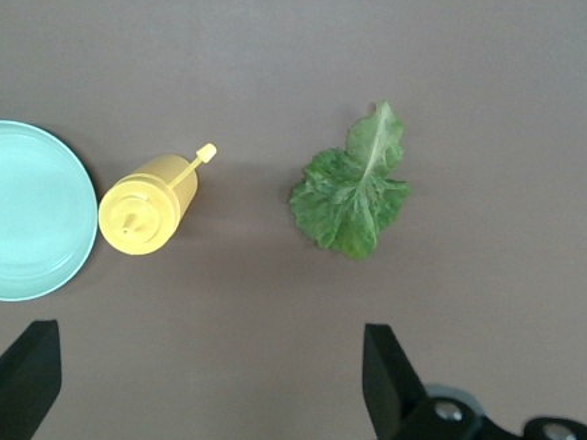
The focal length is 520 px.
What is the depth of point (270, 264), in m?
0.58
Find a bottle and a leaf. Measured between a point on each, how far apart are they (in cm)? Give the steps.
Bottle: at (146, 207), depth ≈ 39.8 cm
Leaf: at (354, 190), depth ≈ 55.8 cm
Gap in the image plane ≈ 19.2 cm
Depth gap = 55.8 − 39.8 = 16.0 cm
Distance = √(gap in the image plane² + depth gap²) = √(19.2² + 16.0²) = 25.0 cm
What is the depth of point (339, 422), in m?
0.61
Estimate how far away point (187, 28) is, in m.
0.55
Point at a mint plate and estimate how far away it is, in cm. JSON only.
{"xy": [6, 210], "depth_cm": 57.0}
